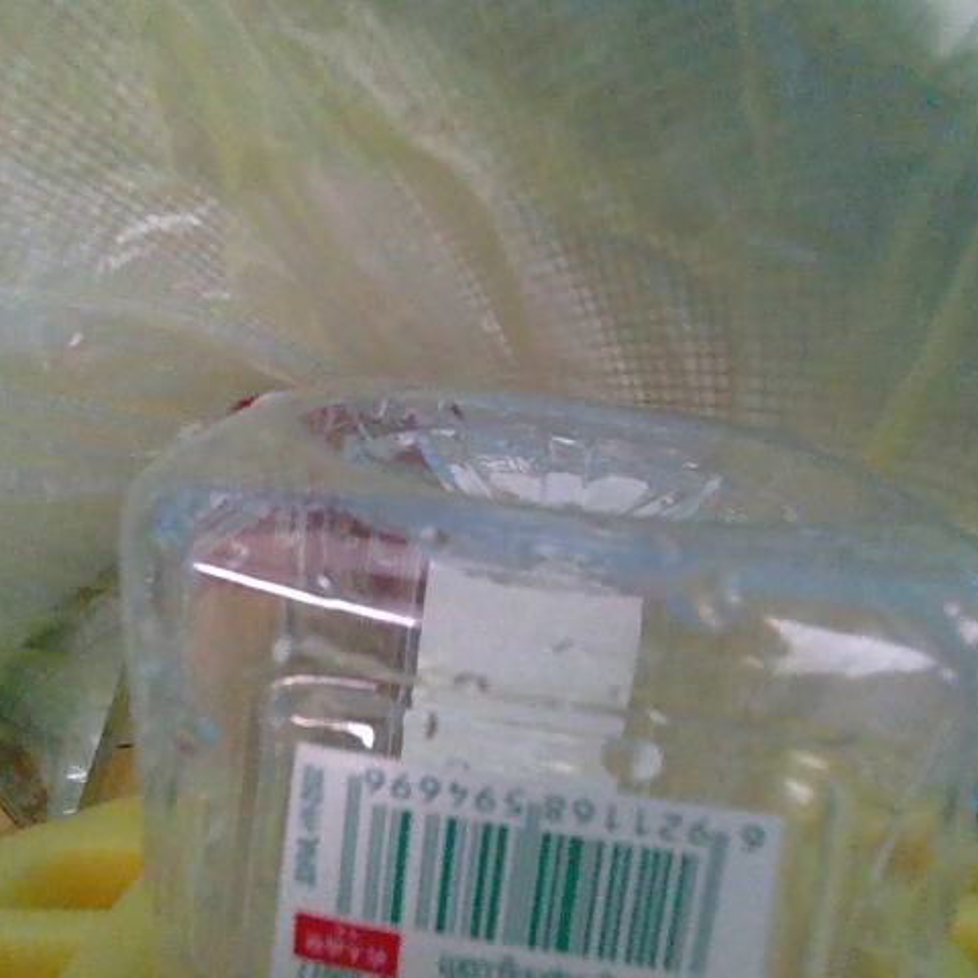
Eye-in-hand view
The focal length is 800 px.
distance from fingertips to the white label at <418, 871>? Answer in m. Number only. 0.047
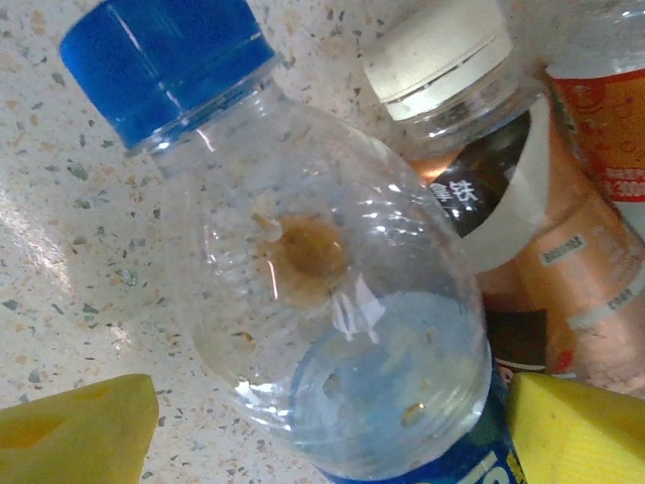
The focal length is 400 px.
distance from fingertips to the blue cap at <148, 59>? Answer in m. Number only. 0.076
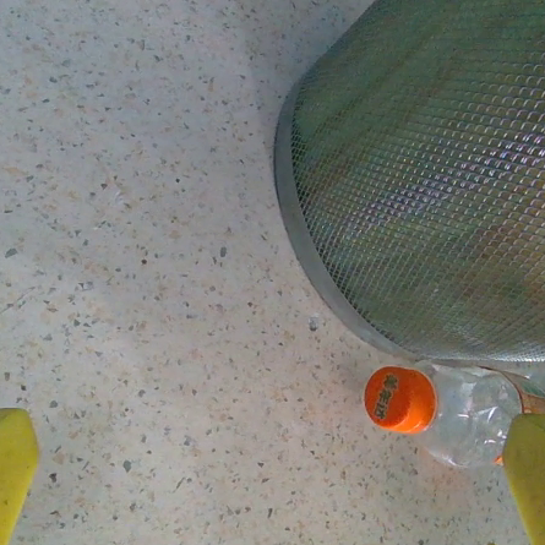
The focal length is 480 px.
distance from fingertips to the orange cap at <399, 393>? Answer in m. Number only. 0.148
